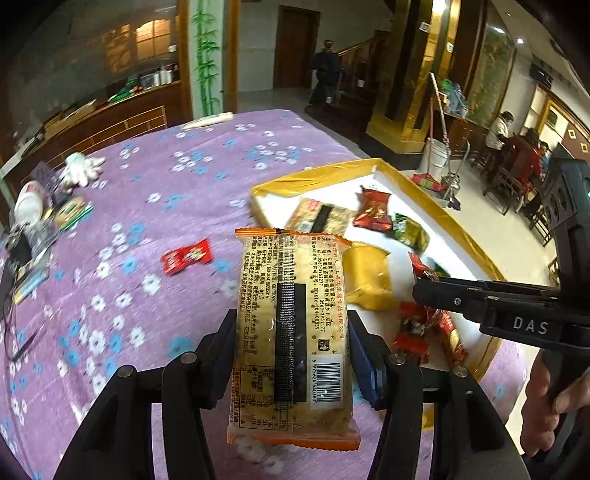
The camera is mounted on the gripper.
which farther the surface at x=312, y=122 vs the surface at x=379, y=177	surface at x=312, y=122
d_depth(the surface at x=429, y=120, the surface at x=157, y=280) (inches)	53
depth separation the surface at x=250, y=290 to the surface at x=132, y=259 (inches)	5
the surface at x=370, y=293 camera depth (inches)	8
range the surface at x=132, y=259 to the surface at x=379, y=177 (inches)	16
spatial distance the surface at x=370, y=293 to the surface at x=312, y=122 (inches)	114
